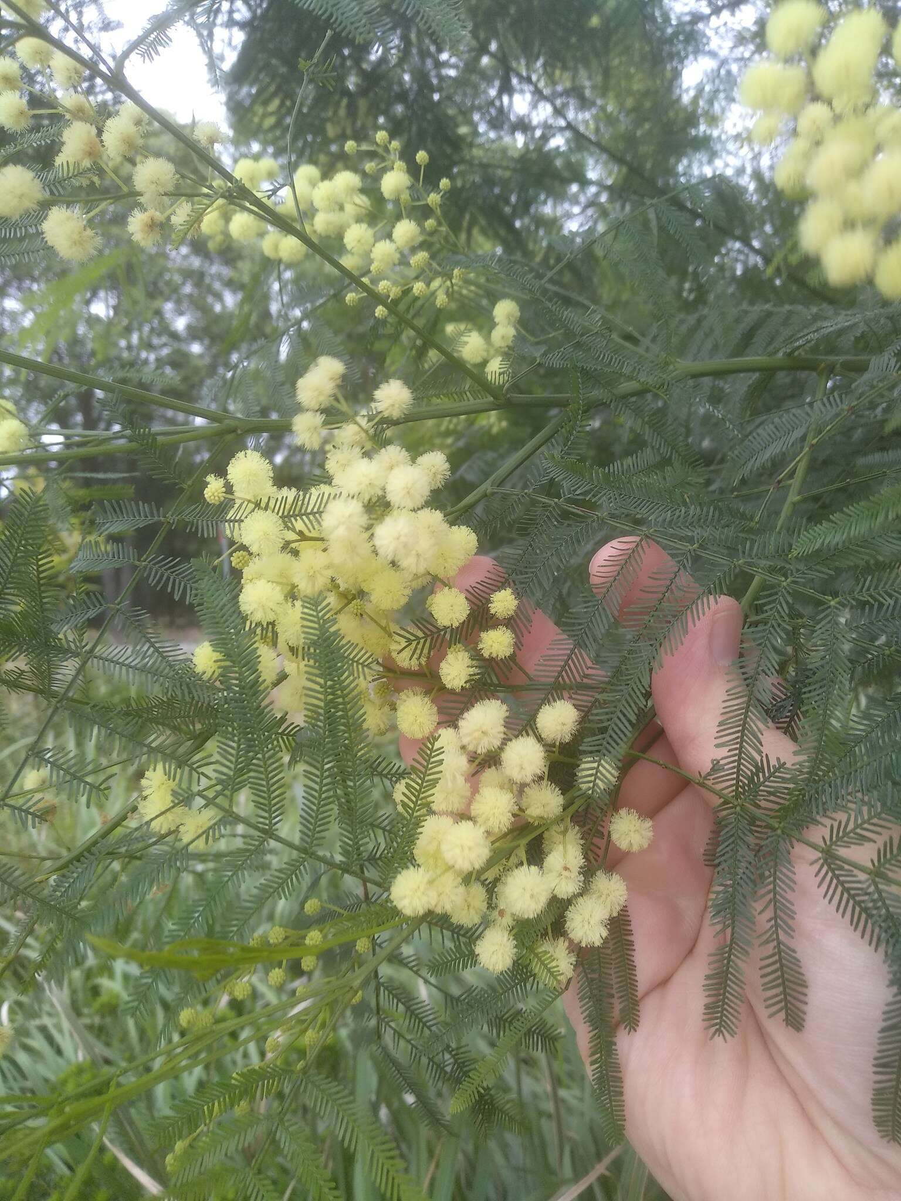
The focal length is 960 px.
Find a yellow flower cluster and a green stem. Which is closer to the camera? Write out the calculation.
Yellow flower cluster: at (341, 543), depth ≈ 19.5 cm
Green stem: at (792, 494), depth ≈ 23.4 cm
Comparison: 19.5 < 23.4
Answer: yellow flower cluster
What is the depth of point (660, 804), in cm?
29.5
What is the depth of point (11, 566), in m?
0.196
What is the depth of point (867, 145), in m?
0.187
